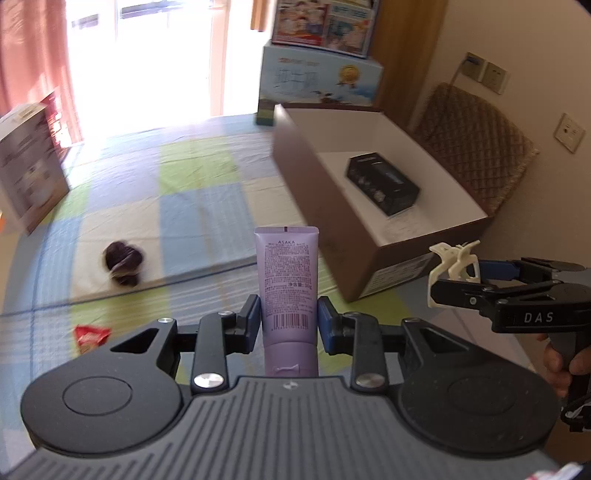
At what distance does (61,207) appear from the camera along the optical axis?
36.7cm

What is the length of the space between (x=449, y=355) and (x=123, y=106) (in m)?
1.768

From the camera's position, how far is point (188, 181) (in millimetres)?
457

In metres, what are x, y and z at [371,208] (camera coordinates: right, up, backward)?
(0.144, 0.047, -0.471)

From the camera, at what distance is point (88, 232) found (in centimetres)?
34.8

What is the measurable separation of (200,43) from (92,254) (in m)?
1.456

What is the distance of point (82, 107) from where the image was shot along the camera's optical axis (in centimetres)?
97.8

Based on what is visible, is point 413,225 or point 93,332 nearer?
point 93,332

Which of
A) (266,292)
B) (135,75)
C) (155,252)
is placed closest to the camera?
(266,292)

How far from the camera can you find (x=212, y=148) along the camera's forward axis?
0.534 meters

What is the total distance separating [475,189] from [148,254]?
0.859 m

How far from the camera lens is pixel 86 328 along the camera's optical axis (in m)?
0.235

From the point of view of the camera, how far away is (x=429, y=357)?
6.5 centimetres

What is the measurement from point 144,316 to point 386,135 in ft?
1.799

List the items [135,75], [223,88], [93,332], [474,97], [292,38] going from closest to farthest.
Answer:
[93,332] → [292,38] → [474,97] → [135,75] → [223,88]

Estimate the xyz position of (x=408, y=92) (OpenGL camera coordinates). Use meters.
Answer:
(0.427, 0.513, -0.832)

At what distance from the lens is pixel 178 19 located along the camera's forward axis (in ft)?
3.498

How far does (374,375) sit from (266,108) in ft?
2.061

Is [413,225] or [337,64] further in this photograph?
[337,64]

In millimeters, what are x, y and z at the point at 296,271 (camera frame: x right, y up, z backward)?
(3, -19, -144)

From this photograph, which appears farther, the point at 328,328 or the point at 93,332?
the point at 93,332

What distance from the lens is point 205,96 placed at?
4.933 feet

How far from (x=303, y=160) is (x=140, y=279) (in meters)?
0.277
